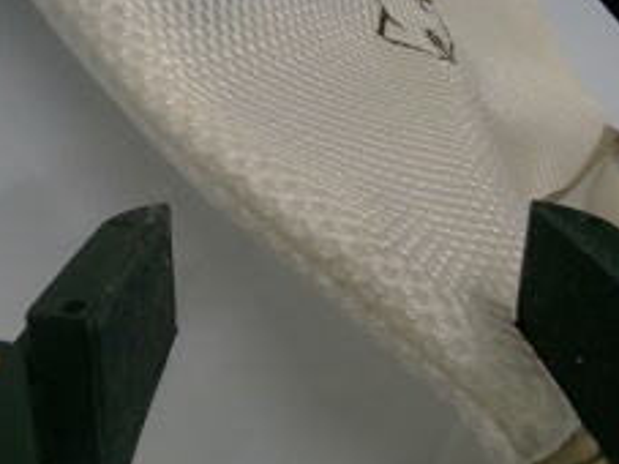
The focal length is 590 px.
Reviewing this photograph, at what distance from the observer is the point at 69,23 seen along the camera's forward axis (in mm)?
96

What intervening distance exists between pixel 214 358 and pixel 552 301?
76 millimetres

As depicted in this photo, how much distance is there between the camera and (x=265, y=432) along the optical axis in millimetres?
135

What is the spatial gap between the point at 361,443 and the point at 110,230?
92 mm

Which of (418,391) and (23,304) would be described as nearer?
(23,304)

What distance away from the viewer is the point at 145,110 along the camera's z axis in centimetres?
9.5

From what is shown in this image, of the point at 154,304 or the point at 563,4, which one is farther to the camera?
the point at 563,4

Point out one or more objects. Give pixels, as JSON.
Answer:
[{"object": "cream mesh cloth bag", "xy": [350, 116]}]

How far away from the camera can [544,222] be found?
3.76 inches

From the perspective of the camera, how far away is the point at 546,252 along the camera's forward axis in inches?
3.71

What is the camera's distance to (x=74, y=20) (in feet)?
0.312

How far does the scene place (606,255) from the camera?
0.082 meters

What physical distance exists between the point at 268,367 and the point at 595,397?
0.262 feet

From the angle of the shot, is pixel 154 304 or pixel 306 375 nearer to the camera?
pixel 154 304

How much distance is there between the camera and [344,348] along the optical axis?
16.0 cm

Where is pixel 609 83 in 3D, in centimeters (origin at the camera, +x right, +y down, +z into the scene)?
(20.7, -10.3, 41.3)

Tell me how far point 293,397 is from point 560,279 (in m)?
0.076

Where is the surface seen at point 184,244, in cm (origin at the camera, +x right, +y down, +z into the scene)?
(-3.1, 0.3, 14.6)
